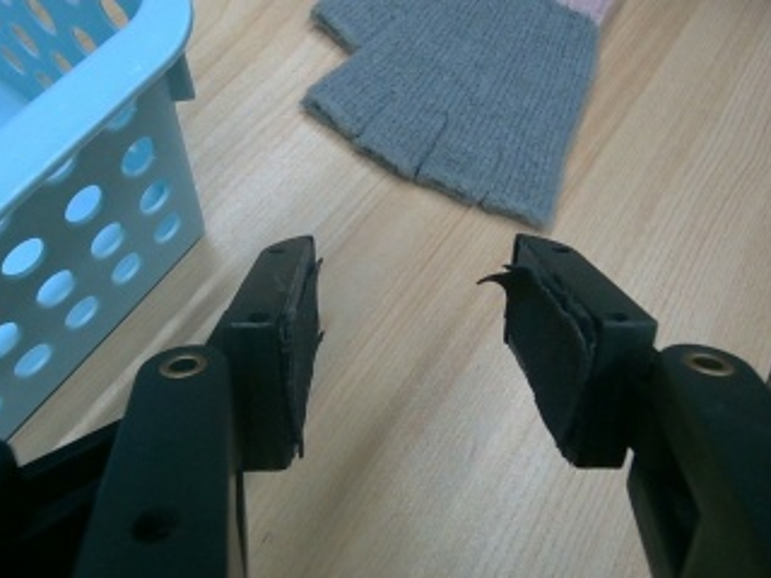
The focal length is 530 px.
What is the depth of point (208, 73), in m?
0.191
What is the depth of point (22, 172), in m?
0.076
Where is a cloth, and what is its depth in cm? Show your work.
Pixel: (454, 97)
Edge pixels: (349, 60), (579, 115)
Span in pixels = √((579 - 349)² + (115 - 60)²) = 236 px
Real span ≈ 8.8 cm
Depth = focal length · real span / span in pixels = 530 · 8.8 / 236 = 19.8 cm
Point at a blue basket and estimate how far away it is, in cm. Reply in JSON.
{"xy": [34, 222], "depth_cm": 9.7}
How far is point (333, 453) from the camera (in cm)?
14.3
